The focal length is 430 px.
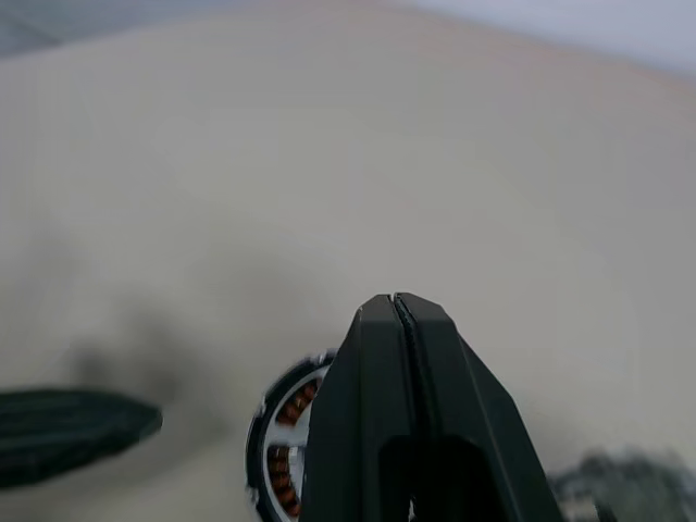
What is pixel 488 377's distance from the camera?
0.068 meters

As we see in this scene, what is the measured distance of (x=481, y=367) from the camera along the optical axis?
6.9 centimetres

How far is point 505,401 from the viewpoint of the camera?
65mm

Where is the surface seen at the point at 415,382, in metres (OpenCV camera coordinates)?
(0.011, 0.019, 0.067)

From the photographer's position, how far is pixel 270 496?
0.145 m

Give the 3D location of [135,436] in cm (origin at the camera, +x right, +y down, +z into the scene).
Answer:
(-7.8, 6.6, 16.2)

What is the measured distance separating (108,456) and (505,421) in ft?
0.520

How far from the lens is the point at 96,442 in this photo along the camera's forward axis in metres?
0.157

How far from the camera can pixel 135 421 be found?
6.41 inches

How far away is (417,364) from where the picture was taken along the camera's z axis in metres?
0.068

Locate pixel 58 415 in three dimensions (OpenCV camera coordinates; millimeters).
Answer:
(-105, 57, 157)

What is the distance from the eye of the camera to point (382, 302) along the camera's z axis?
0.293 ft

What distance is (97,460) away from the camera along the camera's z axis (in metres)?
0.159
